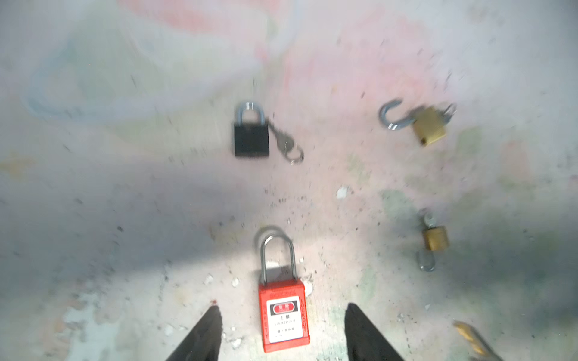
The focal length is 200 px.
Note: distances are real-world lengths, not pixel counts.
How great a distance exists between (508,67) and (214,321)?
40.8 cm

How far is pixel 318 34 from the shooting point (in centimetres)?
22.6

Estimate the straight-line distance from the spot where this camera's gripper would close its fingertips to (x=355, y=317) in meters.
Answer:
0.033

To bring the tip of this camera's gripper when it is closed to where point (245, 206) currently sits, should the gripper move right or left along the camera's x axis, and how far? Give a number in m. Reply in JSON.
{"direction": "left", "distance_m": 0.033}

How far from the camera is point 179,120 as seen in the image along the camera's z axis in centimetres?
19.4

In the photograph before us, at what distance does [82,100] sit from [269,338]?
25.6 cm

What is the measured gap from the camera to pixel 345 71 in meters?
0.224

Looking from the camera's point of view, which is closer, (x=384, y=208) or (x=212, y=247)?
(x=212, y=247)

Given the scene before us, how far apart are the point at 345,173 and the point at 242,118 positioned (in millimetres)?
116

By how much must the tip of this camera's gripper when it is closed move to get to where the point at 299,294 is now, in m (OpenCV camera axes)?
(0.016, 0.025, 0.075)

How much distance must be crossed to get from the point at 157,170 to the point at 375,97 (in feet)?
0.775

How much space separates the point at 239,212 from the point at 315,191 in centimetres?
7.7

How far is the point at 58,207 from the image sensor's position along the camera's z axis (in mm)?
173

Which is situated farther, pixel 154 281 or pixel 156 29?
pixel 156 29

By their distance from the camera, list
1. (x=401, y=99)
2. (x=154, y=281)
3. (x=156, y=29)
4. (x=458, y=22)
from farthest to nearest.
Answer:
(x=458, y=22) → (x=401, y=99) → (x=156, y=29) → (x=154, y=281)

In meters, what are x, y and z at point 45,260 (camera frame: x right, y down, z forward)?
(-0.195, 0.048, 0.167)

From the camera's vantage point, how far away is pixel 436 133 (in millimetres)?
219

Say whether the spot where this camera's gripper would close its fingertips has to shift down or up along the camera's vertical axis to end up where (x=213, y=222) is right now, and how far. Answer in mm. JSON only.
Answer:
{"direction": "up", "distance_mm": 29}

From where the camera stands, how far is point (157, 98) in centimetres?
19.4

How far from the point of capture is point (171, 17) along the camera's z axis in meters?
0.206

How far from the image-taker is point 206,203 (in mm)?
188

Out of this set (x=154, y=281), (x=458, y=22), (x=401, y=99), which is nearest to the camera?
(x=154, y=281)

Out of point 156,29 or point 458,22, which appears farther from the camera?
point 458,22

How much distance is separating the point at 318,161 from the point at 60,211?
23.3 cm

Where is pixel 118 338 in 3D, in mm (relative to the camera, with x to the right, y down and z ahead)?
(-135, 108, 167)

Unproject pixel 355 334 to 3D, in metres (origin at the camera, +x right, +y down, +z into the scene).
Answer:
(0.030, 0.051, 0.081)

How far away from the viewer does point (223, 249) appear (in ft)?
0.608
